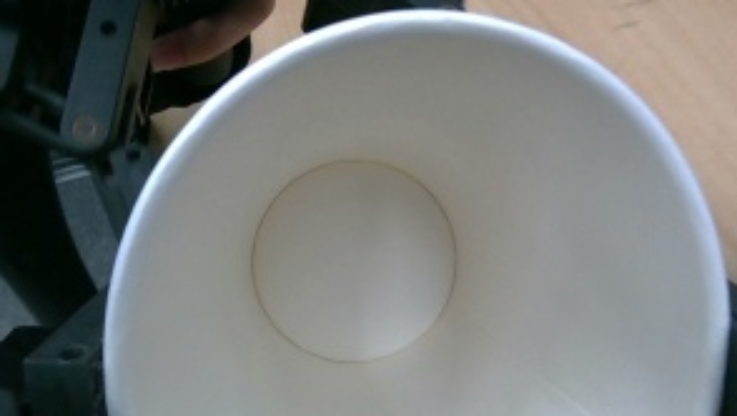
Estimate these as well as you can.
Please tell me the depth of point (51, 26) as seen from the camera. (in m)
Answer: 0.127 m
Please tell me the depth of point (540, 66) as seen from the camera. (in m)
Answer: 0.064 m
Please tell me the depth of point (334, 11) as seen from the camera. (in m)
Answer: 0.151 m
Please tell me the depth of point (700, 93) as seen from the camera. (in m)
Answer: 0.284 m
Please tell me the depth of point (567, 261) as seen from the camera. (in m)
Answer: 0.081 m
